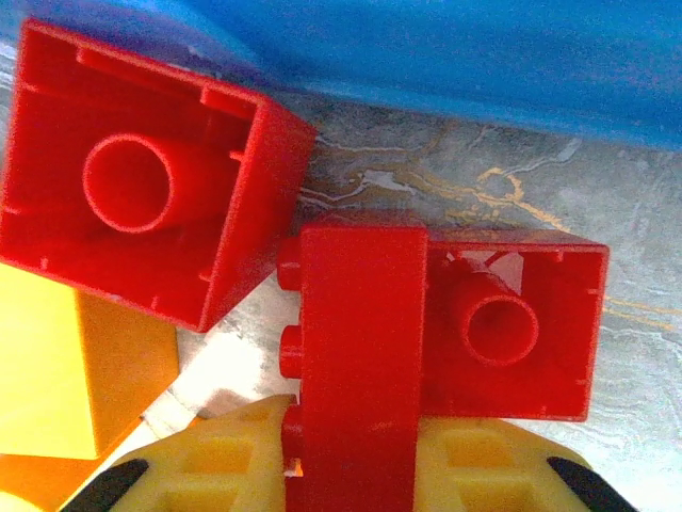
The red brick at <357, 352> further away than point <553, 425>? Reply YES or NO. NO.
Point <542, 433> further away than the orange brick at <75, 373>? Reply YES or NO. YES.
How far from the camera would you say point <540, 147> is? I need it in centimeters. 8.6 centimeters.
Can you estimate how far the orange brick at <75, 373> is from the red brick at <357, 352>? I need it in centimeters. 5.0 centimeters.
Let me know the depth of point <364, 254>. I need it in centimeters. 5.7 centimeters.
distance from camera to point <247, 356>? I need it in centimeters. 10.2 centimeters.
